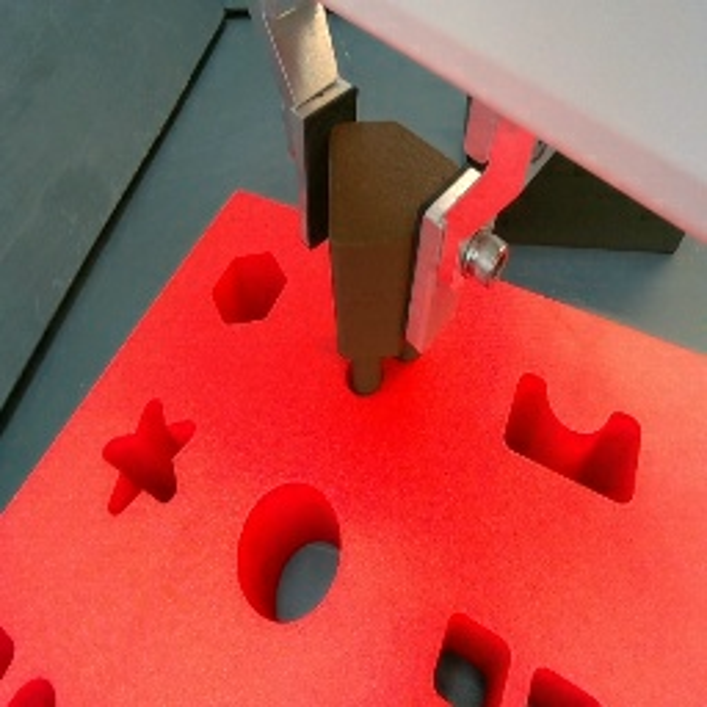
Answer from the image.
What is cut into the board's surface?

Holes of various shapes

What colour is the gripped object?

Dark brown

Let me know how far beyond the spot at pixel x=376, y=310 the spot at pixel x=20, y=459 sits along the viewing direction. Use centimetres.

Around 10.7 centimeters deeper.

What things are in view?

A board with cutouts, a gripper, a held peg-like piece, a dark surface

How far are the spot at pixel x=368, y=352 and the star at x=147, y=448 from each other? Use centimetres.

Best guess: 10.3 centimeters.

